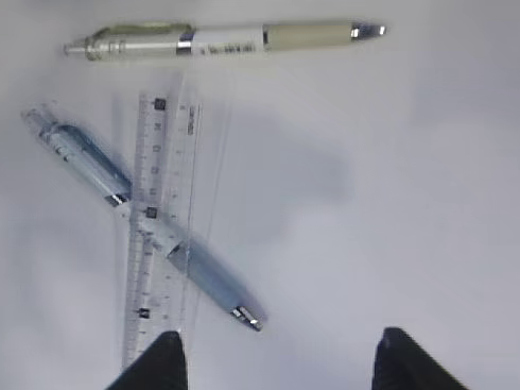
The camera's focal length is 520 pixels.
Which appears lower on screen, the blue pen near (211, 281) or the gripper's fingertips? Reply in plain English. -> In the picture, the gripper's fingertips appear lower than the blue pen near (211, 281).
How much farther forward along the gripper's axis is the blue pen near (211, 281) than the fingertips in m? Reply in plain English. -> The gripper's remaining advance to be level with the blue pen near (211, 281) is 0.114 metres.
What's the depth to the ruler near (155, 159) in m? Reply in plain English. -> From the lens, the ruler near (155, 159) is about 0.250 metres away.
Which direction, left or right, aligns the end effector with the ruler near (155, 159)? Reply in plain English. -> Aligning the TCP with the ruler near (155, 159) requires a shift to the left.
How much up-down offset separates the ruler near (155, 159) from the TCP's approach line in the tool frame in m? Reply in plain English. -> Measured in the wrist cam image, the ruler near (155, 159)'s vertical distance from the end effector's aim line is 0.002 metres up.
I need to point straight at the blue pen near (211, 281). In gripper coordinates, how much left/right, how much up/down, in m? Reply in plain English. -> The sideways and vertical offset from the gripper's axis to the blue pen near (211, 281) is 0.028 metres to the left and 0.048 metres down.
